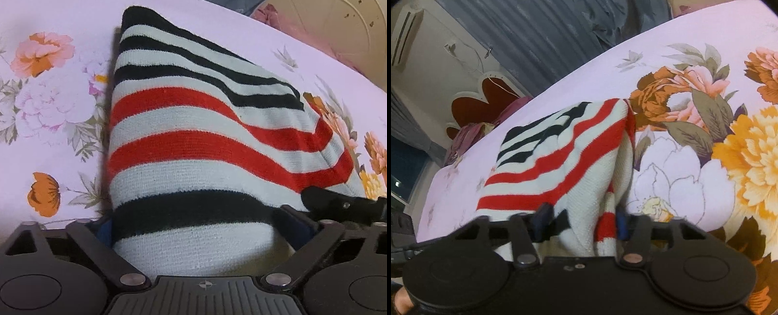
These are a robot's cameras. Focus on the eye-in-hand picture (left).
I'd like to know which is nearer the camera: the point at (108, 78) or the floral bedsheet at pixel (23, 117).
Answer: The closer one is the floral bedsheet at pixel (23, 117).
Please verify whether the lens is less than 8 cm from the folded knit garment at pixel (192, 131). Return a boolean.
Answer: False
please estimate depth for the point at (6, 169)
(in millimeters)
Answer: 122 mm from the camera.
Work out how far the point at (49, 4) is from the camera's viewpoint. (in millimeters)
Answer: It's about 206 mm away.
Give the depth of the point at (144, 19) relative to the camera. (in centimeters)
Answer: It's roughly 20.6 cm from the lens.
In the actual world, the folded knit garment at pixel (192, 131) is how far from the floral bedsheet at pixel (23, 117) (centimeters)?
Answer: Straight line: 11.9 cm.
